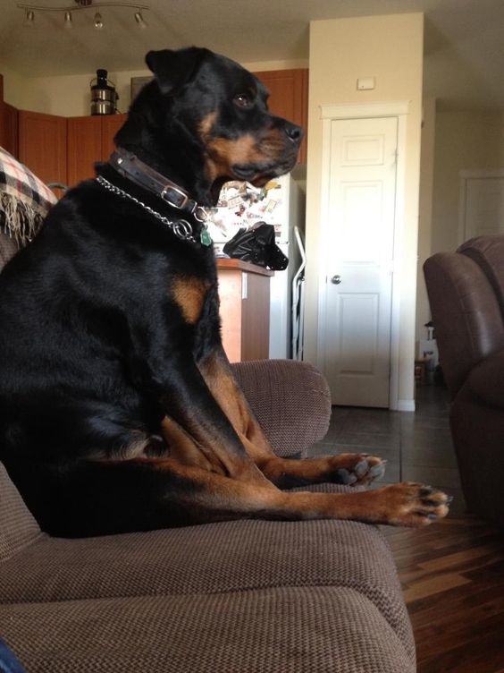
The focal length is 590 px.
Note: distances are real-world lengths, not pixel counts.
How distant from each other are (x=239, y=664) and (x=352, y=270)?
470 centimetres

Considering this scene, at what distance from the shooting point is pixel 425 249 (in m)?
6.93

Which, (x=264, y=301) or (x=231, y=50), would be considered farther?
(x=231, y=50)

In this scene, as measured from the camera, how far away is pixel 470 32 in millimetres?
5203

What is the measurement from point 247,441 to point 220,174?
2.02 feet

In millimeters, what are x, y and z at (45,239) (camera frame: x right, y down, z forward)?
(-401, -188, 1141)

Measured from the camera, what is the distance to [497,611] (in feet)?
5.24

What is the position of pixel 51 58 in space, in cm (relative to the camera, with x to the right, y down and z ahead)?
(-201, -278, 590)

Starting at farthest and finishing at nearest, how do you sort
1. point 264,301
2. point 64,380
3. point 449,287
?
point 264,301
point 449,287
point 64,380

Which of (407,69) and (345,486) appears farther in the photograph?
(407,69)

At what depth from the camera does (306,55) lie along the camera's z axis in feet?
18.2

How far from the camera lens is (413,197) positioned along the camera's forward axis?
485 centimetres

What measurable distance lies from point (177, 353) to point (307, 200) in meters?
4.21

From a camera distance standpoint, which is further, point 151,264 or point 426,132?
point 426,132

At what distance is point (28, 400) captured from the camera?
101 centimetres

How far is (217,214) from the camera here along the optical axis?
5207 millimetres

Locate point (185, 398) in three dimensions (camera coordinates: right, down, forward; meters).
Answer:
(-0.12, 0.11, 1.07)

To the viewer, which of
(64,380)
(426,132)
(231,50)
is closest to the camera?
(64,380)

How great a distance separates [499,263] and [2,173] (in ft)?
5.57

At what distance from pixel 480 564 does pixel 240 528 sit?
131 cm

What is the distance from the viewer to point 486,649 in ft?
4.65

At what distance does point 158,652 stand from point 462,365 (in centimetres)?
180

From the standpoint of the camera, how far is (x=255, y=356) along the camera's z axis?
320 cm
